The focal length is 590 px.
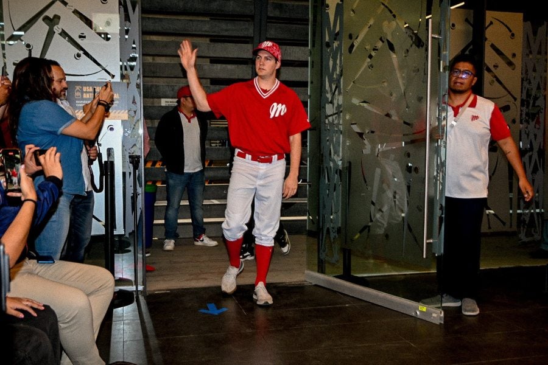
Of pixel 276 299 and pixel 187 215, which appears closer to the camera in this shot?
pixel 276 299

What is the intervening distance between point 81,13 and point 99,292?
98.1 inches

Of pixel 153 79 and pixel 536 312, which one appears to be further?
pixel 153 79

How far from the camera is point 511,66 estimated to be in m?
6.99

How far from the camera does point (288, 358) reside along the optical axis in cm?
315

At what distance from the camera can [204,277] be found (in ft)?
16.3

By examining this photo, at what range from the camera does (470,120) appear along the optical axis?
393 cm

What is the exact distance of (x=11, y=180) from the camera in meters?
2.34

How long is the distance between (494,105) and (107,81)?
2811 mm

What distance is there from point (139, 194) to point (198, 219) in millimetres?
2197

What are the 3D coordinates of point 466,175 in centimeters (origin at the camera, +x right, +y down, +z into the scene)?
(130, -5, 396)

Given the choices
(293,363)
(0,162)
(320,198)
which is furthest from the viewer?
(320,198)

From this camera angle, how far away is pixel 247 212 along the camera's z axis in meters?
4.22

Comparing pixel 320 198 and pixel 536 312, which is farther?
pixel 320 198

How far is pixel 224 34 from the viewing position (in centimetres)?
720

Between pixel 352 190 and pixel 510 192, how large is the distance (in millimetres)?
3455

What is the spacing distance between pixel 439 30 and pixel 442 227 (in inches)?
48.3

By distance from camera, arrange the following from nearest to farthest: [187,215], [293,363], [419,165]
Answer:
[293,363] → [419,165] → [187,215]

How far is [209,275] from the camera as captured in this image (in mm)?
5023

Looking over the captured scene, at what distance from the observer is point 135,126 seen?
4340mm

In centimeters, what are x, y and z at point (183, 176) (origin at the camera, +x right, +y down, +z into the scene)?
(-97, -7, 631)

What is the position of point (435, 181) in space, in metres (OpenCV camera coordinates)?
(1.02, -0.01, 3.70)

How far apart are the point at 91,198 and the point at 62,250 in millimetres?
563
